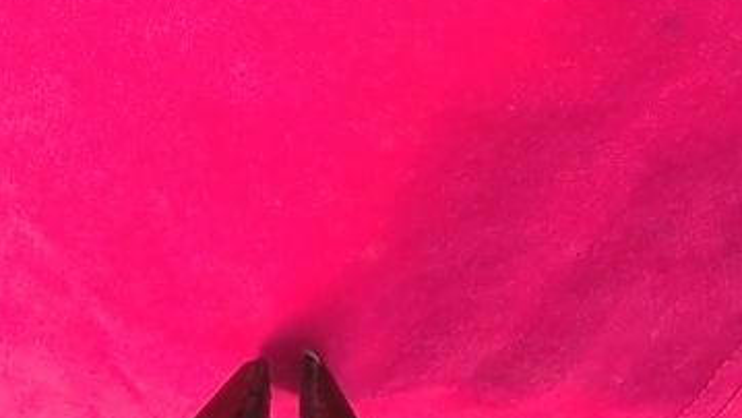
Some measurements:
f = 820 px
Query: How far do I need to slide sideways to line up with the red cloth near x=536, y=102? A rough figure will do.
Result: Right 0.04 m.
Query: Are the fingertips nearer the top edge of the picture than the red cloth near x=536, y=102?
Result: No.
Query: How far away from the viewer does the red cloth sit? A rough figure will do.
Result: 0.11 m.
